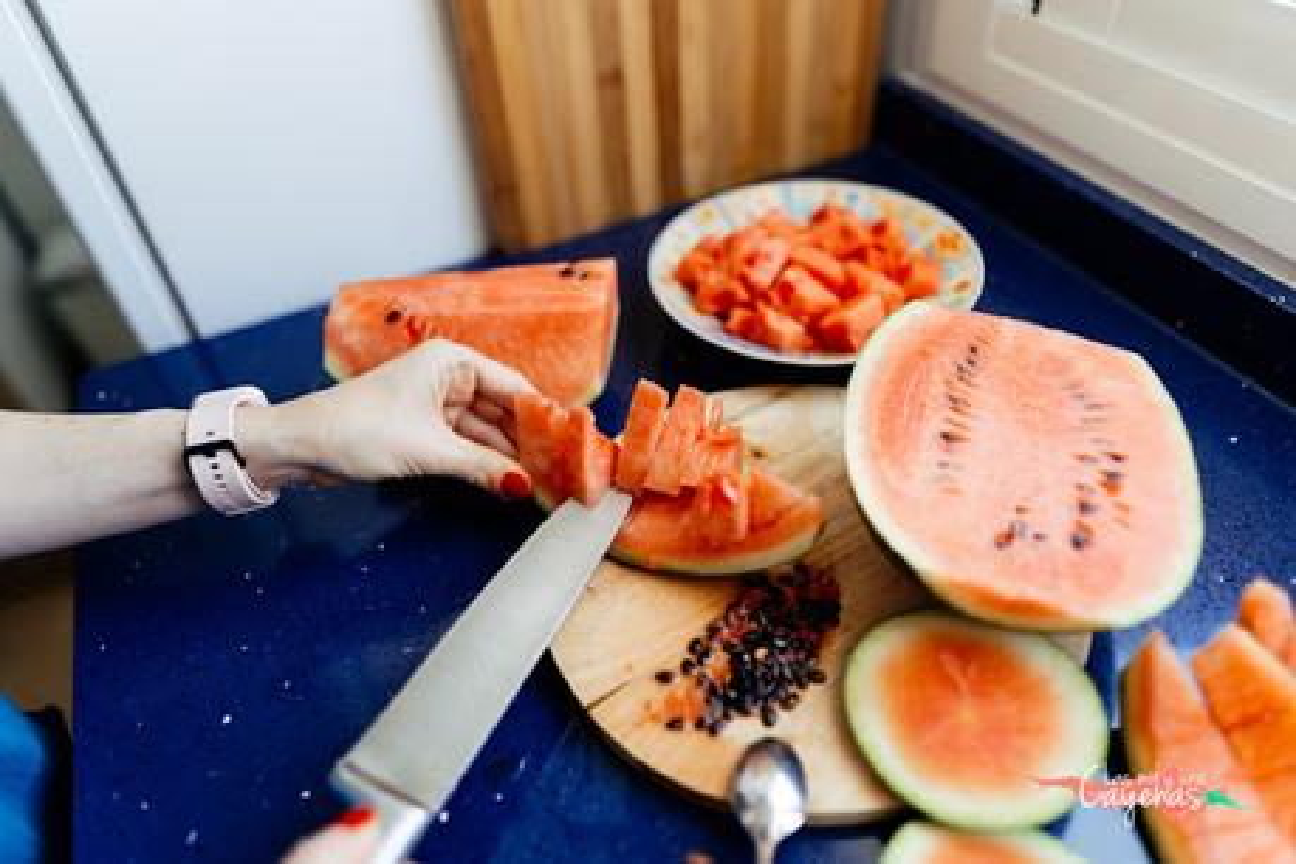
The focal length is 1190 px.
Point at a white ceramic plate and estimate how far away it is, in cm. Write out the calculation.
Position in the image: (800, 210)
Edges: (650, 264), (975, 241)
Apparent span = sqrt((975 - 650)**2 + (264 - 241)**2) = 326 px
True span ~ 22.8 cm
Depth = focal length * true span / apparent span = 1190 * 22.8 / 326 = 83.2 cm
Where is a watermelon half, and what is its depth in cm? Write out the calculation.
Position in the image: (1023, 470)
Edges: (859, 362), (1190, 580)
Apparent span = sqrt((1190 - 859)**2 + (580 - 362)**2) = 396 px
True span ~ 19.8 cm
Depth = focal length * true span / apparent span = 1190 * 19.8 / 396 = 59.5 cm
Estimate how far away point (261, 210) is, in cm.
81.8
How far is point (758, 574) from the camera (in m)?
0.635
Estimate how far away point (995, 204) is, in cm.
89.4
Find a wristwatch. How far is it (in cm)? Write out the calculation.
Position in the image: (221, 453)
Edges: (213, 391), (232, 515)
Apparent span = sqrt((232 - 213)**2 + (515 - 391)**2) = 125 px
True span ~ 6.9 cm
Depth = focal length * true span / apparent span = 1190 * 6.9 / 125 = 65.7 cm
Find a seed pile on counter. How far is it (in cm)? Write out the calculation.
Position in the image: (755, 653)
Edges: (667, 727), (834, 580)
Apparent span = sqrt((834 - 667)**2 + (727 - 580)**2) = 222 px
True span ~ 11.1 cm
Depth = focal length * true span / apparent span = 1190 * 11.1 / 222 = 59.5 cm
